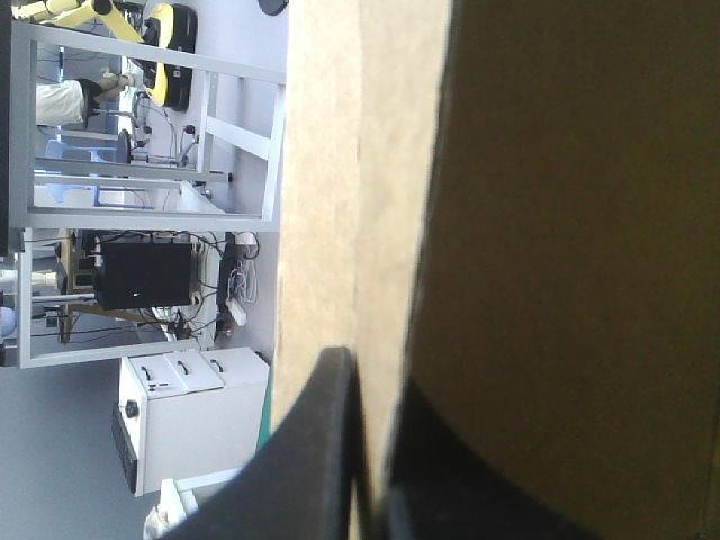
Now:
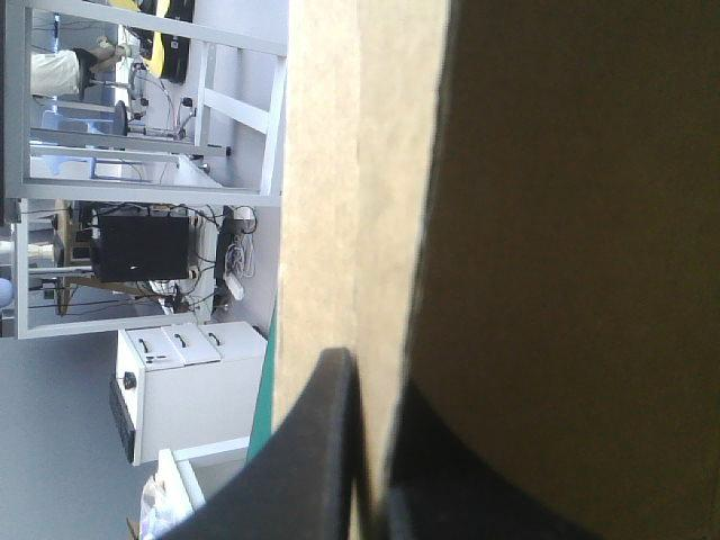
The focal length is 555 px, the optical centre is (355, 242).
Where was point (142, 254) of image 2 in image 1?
[145, 281]
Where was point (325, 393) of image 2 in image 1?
on the gripper
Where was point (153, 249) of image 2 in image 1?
[156, 275]
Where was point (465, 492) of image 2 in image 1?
on the gripper
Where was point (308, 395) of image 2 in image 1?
on the gripper
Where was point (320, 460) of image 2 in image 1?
on the gripper
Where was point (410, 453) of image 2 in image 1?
on the gripper
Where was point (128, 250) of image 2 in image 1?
[131, 277]
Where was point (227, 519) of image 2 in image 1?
on the gripper
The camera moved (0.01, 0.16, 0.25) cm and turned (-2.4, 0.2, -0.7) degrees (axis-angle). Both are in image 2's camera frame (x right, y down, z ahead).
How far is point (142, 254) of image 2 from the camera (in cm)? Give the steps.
Match in image 1: (145, 281)
Lens distortion: small
With the camera's turn undone = (145, 281) rotated by (2.4, -0.2, 0.7) degrees = (143, 255)
Parallax in x = 143 − 142 = 1 px, too small to triangulate
Estimated depth ≈ 241.3 cm
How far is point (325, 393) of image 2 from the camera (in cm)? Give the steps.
Match in image 1: it moves with the camera, so can't triangulate
Estimated depth ≈ 9.5 cm
